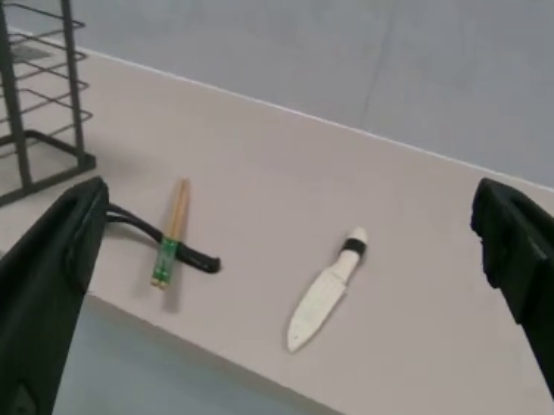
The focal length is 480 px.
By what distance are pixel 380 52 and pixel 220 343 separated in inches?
25.79

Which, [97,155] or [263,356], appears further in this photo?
[97,155]

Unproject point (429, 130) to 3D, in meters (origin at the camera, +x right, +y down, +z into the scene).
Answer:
(0.276, -0.141, 0.885)

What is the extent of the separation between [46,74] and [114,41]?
11.55 inches

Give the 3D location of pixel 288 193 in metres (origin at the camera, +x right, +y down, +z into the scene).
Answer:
(0.012, -0.017, 0.596)

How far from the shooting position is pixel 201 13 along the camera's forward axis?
3.077 feet

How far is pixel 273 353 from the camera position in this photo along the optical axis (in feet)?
1.233

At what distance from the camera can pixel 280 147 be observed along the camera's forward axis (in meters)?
0.710

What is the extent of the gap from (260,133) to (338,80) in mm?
245

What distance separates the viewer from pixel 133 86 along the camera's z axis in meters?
0.804

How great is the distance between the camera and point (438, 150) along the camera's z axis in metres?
0.896

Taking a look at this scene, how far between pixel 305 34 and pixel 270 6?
0.084m

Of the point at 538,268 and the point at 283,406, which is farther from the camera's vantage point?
the point at 283,406

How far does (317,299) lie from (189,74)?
2.330ft

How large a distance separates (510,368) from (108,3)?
3.247 feet

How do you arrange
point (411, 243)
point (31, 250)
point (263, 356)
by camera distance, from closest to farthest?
point (31, 250), point (263, 356), point (411, 243)

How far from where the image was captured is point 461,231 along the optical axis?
60.5 cm

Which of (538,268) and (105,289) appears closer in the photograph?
(538,268)

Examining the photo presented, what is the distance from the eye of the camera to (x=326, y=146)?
0.749 metres

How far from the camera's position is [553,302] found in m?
0.090

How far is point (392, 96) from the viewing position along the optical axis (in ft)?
2.893

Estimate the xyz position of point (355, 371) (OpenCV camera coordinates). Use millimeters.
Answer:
(61, 130, 379)

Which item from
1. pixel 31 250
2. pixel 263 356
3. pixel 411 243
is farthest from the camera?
pixel 411 243
